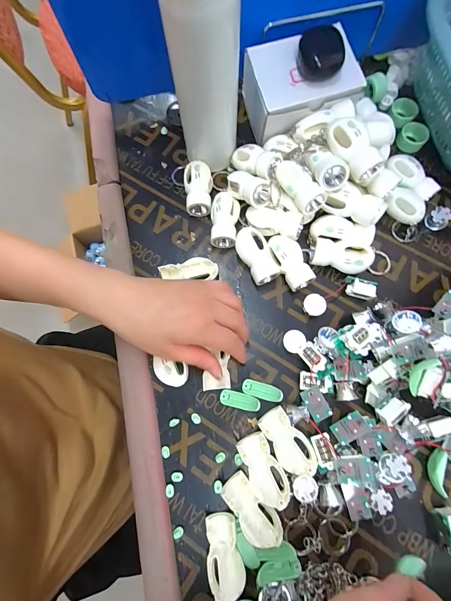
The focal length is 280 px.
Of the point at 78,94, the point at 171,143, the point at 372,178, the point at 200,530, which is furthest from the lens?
the point at 78,94

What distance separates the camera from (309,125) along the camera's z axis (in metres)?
0.323

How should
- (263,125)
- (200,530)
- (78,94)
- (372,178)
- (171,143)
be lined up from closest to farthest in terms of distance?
1. (200,530)
2. (372,178)
3. (263,125)
4. (171,143)
5. (78,94)

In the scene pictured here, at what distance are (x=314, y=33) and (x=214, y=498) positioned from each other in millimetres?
498

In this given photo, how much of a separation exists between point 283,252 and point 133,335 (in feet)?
0.597

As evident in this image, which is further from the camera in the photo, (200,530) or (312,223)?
(312,223)

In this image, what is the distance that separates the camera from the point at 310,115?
0.321 m

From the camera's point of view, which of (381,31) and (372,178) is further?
(381,31)

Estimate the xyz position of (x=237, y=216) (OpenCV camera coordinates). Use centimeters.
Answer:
(1.4, -10.0, 33.4)

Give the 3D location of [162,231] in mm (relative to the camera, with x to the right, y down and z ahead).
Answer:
(-80, -87, 349)

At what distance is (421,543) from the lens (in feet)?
0.865

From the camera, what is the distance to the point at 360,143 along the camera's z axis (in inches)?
10.83

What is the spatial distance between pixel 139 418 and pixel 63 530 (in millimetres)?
126

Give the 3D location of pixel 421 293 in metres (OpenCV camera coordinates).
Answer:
(0.225, -0.009, 0.324)

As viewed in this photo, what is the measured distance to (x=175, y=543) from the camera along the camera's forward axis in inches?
10.45

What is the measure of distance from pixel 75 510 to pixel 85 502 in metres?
0.012

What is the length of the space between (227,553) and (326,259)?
30.7cm

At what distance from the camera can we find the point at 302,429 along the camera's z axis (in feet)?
0.933

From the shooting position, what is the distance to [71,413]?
308 mm

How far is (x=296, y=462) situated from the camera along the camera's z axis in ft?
0.896

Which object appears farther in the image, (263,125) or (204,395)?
(263,125)

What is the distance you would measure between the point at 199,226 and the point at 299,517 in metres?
0.334

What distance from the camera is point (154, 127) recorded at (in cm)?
38.5
